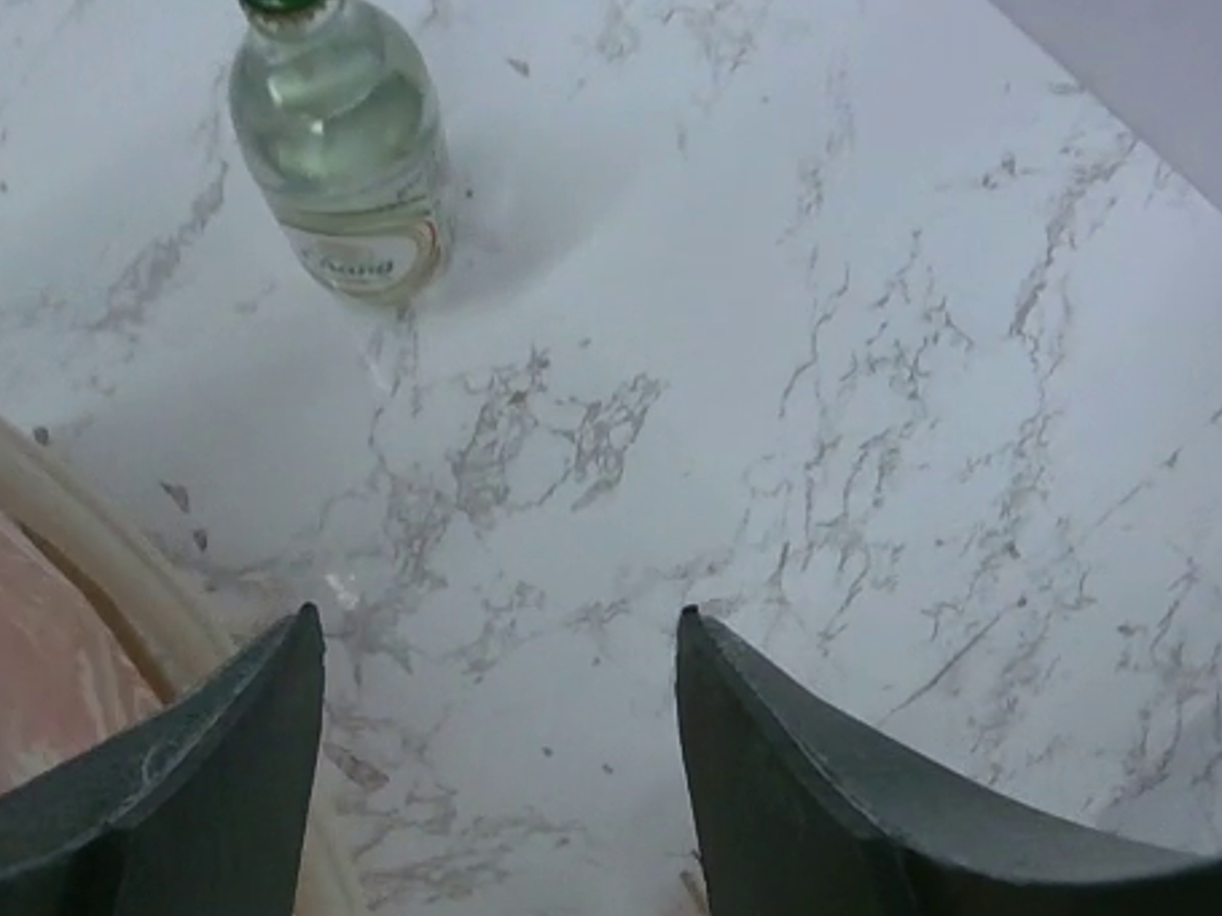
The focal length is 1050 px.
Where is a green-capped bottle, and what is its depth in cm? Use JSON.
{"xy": [342, 116], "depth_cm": 30.3}
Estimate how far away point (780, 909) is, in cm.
9.5
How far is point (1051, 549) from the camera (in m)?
0.39
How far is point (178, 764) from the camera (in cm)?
9.2
